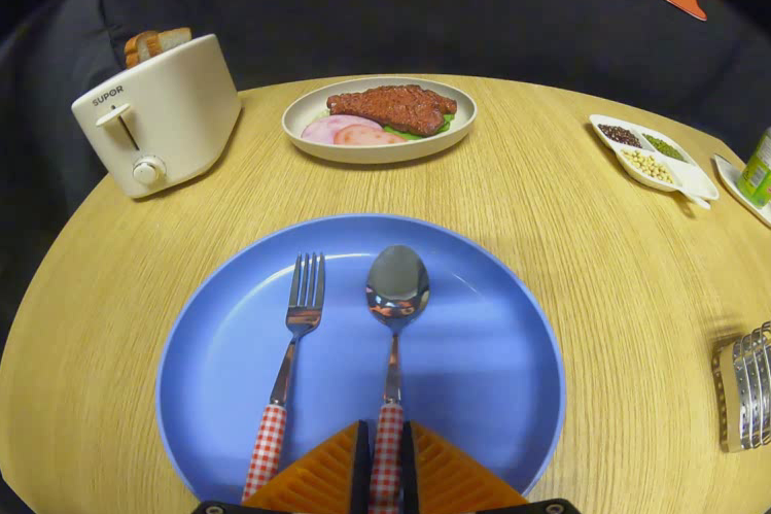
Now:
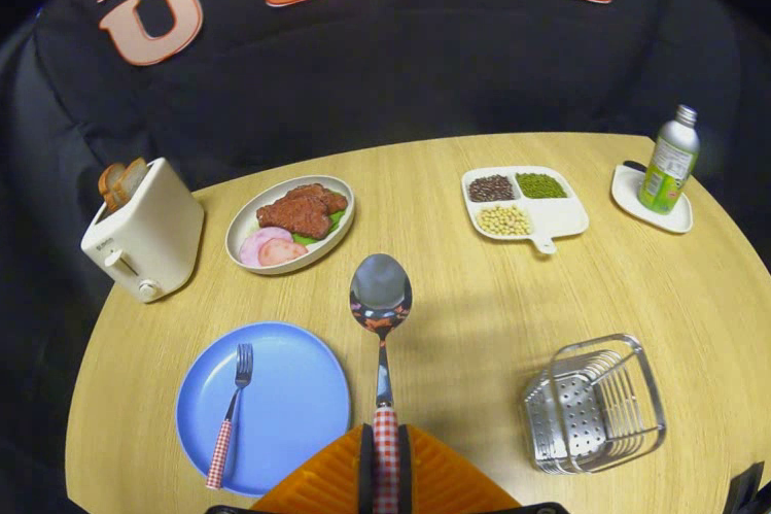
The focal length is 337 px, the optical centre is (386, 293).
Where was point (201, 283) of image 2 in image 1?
[228, 174]
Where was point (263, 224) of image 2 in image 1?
[336, 111]
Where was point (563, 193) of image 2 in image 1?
[686, 160]
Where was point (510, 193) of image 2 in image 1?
[640, 145]
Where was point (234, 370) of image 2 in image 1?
[284, 299]
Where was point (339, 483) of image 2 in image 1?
on the gripper
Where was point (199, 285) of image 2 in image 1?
[225, 177]
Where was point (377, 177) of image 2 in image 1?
[482, 99]
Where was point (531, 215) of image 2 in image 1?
[672, 170]
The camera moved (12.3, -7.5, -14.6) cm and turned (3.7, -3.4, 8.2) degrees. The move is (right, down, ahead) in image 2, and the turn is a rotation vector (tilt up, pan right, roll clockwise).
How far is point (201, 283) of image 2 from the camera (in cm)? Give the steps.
Same point in image 1: (228, 174)
Lens distortion: too large to triangulate
Depth by eye ≈ 45.4 cm
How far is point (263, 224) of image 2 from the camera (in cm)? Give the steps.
Same point in image 1: (336, 111)
Lens distortion: too large to triangulate
Depth by eye ≈ 47.7 cm
